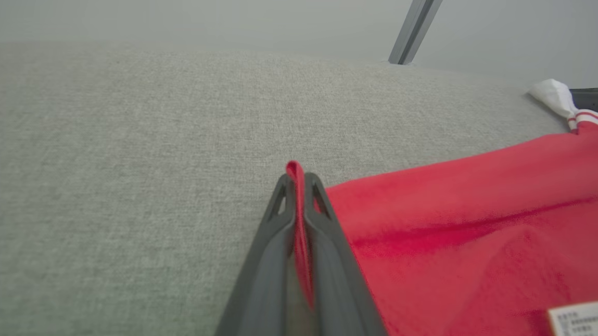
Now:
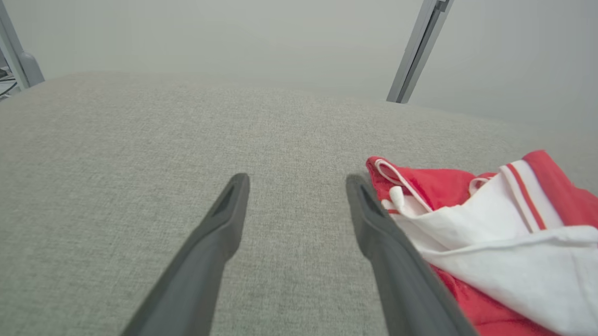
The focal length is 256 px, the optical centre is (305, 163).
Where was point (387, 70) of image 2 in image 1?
[393, 23]
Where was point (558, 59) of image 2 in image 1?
[581, 8]
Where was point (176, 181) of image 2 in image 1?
[121, 300]
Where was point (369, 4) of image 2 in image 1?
out of view
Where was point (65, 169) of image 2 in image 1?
out of view
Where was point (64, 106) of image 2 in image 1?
out of view
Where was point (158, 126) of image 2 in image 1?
[78, 149]
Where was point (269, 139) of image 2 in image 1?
[287, 158]
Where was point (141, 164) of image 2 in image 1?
[42, 258]
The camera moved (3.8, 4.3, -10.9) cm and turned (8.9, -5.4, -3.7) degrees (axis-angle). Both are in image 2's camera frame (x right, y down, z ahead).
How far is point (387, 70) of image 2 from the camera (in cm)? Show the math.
Match in image 1: (393, 23)
Lens distortion: small
With the camera's turn undone = (393, 23) rotated by (-8.9, 5.4, 3.7) degrees = (421, 73)
Parallax in x = 421 - 387 = 34 px
Pixels from centre = 421 - 305 = 116 px
Depth = (focal length * move right - pixels from centre * move ahead) / parallax = (256 * 3.8 - 116 * (-10.9)) / 34 = (972.8 - (-1264.4)) / 34 = 2237.2 / 34 = 65.8 cm
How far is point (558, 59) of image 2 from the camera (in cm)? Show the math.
Match in image 1: (581, 8)
Lens distortion: too large to triangulate
Depth by eye: about 61.2 cm
